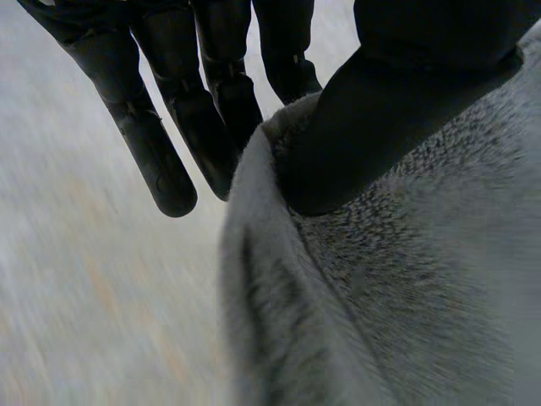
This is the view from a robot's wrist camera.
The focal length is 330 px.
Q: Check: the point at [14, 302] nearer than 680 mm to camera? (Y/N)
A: Y
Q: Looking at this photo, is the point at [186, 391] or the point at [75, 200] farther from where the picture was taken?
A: the point at [75, 200]
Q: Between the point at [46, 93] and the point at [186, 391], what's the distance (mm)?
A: approx. 597 mm
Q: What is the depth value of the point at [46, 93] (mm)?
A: approx. 634 mm
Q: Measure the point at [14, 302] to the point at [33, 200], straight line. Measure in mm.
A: approx. 168 mm
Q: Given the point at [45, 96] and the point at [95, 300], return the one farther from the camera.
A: the point at [45, 96]
